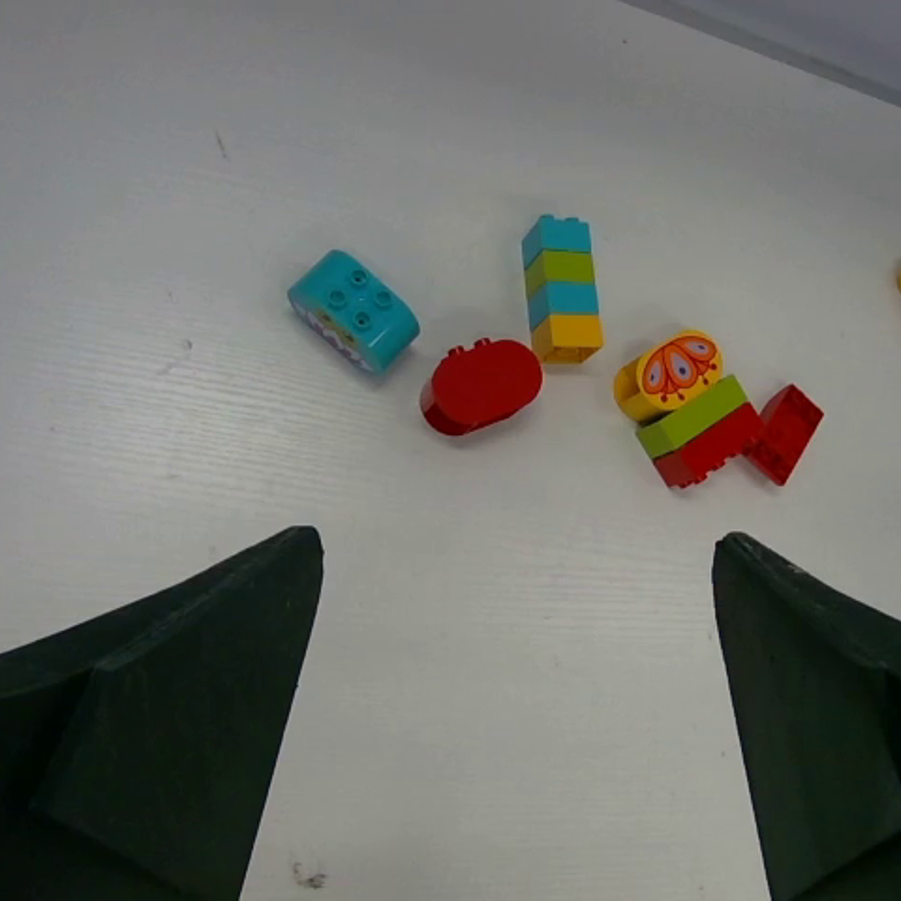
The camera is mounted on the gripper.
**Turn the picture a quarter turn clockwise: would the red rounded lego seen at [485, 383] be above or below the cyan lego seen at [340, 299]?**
below

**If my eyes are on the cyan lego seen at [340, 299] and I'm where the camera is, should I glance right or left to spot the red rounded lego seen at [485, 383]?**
right

